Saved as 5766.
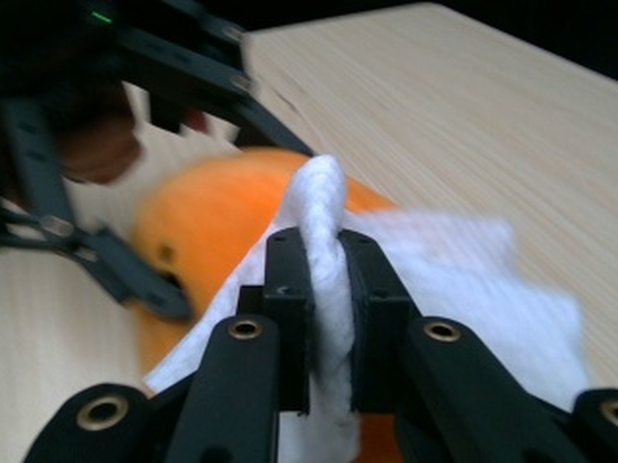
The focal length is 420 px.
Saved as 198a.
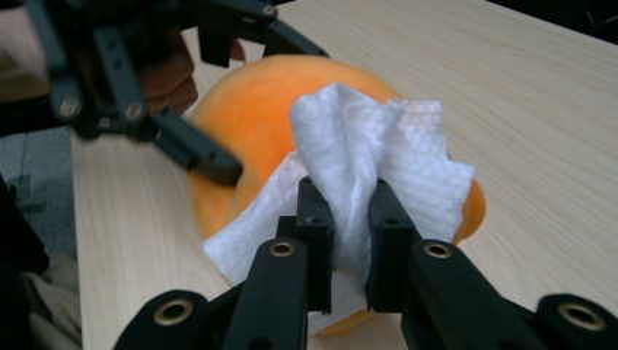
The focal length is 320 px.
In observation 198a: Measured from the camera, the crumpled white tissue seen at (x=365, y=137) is four inches away.
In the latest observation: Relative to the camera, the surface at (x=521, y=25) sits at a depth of seventeen inches.
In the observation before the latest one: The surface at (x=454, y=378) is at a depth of two inches.
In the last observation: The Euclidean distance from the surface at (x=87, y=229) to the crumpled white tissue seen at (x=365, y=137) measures nine inches.
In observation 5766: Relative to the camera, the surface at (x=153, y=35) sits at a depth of six inches.
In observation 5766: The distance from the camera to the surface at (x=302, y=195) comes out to four inches.
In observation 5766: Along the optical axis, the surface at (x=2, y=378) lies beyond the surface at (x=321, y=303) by four inches.
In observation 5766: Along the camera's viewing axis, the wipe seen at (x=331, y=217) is four inches out.
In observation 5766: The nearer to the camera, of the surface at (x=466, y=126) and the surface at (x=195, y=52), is the surface at (x=195, y=52).
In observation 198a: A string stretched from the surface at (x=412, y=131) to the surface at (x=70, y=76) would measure five inches.
